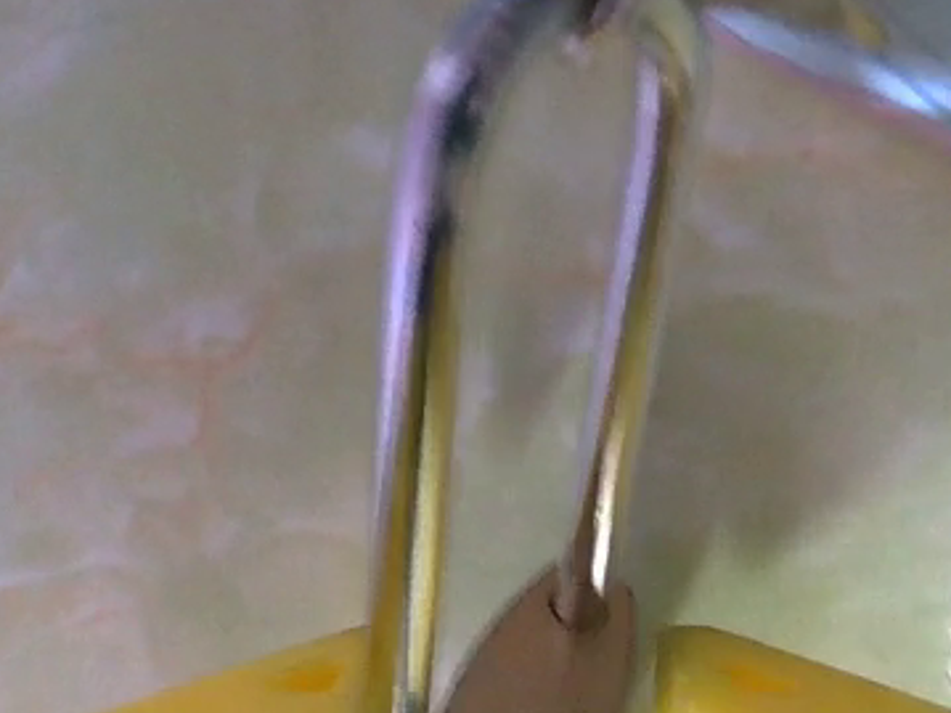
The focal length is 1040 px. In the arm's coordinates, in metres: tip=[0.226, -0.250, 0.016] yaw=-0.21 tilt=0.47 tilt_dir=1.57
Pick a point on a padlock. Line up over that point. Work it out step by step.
Padlock: at (531, 703)
Where the gripper would land: (531, 613)
Gap right in the image ≈ 0.001 m
Gap up in the image ≈ -0.004 m
Image right, in the arm's axes = (cos(yaw), sin(yaw)) = (cos(-0.21), sin(-0.21)) = (0.978, -0.208)
Image up, in the arm's axes = (-sin(yaw), cos(yaw)) = (0.208, 0.978)
Move = gap right * image right + gap up * image up = 0.001 * (0.978, -0.208) + (-0.004) * (0.208, 0.978) = (0.000, -0.004) m
Goal = tip + move = (0.226, -0.250) + (0.000, -0.004) = (0.226, -0.254) m
Distance to move = sqrt(0.000^2 + (-0.004)^2) = 0.004 m
Lined up already (within 0.02 m)? 0.004 < 0.02, so yes
